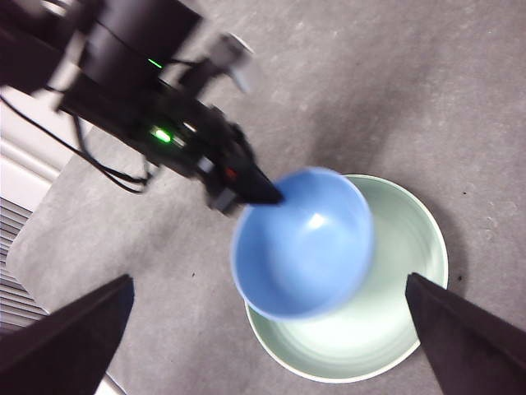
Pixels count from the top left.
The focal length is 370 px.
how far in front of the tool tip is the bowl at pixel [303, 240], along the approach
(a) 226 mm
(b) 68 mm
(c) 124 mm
a
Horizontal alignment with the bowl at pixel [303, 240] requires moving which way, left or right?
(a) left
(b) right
b
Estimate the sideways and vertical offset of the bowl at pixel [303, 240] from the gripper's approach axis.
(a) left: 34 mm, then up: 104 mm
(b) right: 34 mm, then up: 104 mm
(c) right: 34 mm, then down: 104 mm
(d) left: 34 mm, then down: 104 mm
c
